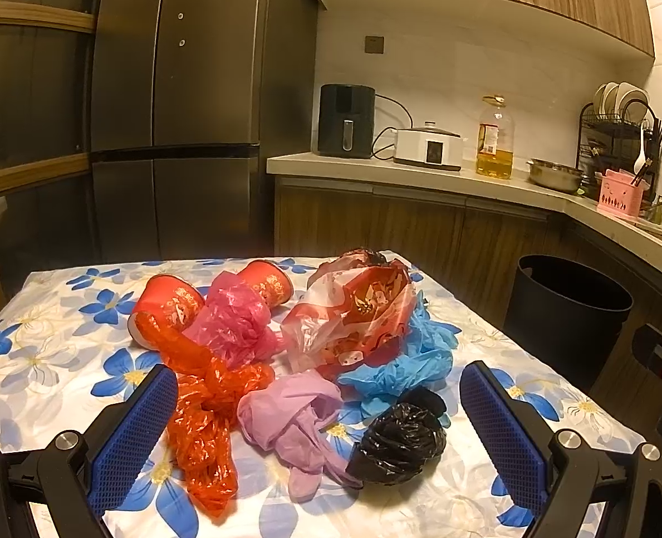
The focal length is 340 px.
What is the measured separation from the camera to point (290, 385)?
270mm

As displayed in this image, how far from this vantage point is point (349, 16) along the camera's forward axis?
50.88 inches

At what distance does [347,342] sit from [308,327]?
39 mm

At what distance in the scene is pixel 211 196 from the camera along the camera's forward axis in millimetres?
998

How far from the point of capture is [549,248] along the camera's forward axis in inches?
38.61

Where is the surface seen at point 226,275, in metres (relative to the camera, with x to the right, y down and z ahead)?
(-0.118, 0.007, 0.377)

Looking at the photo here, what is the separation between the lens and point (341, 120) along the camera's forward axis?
1.231 meters

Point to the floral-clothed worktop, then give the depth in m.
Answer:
(41, 355), 0.278 m

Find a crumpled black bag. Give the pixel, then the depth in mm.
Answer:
[397, 446], 218 mm

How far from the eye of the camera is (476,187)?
95.5 cm

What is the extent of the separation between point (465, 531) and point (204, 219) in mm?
1042

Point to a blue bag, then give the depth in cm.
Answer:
(408, 360), 31.5 cm

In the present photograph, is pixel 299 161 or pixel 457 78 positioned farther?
pixel 457 78

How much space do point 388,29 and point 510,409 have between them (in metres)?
1.674

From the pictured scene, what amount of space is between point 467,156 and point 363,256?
125.3 centimetres

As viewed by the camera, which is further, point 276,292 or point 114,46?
point 114,46

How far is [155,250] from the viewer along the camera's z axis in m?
1.107

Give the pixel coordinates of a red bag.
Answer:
(202, 416)

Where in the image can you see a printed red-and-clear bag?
(358, 316)

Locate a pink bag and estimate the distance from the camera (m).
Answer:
(236, 321), 0.316 m

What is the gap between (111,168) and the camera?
3.392 ft

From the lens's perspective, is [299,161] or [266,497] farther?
[299,161]

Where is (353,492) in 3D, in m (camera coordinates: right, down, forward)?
(0.018, 0.165, 0.217)
